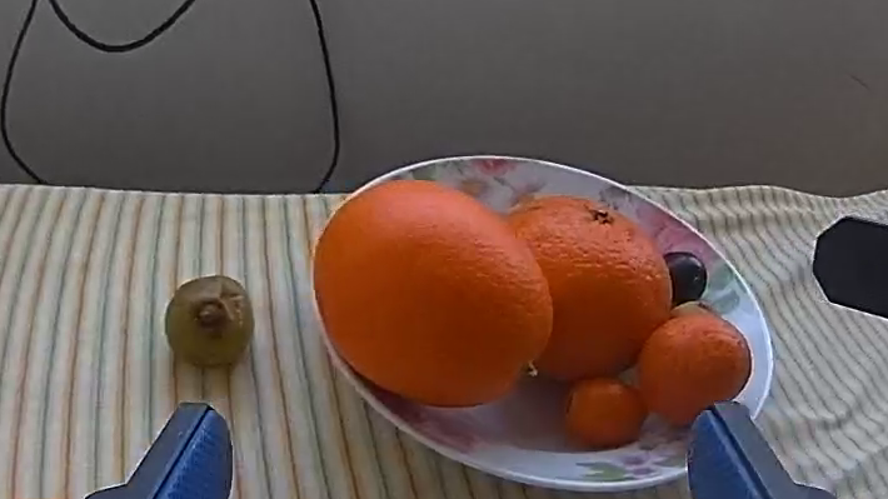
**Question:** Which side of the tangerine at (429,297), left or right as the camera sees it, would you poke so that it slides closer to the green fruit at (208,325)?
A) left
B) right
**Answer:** B)

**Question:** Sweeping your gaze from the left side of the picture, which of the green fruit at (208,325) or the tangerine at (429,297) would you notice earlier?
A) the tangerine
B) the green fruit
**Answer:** B)

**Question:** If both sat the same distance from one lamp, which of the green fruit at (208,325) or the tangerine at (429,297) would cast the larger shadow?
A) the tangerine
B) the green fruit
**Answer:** A)

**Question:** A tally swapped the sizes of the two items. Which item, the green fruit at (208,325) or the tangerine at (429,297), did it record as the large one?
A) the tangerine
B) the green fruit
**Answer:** B)

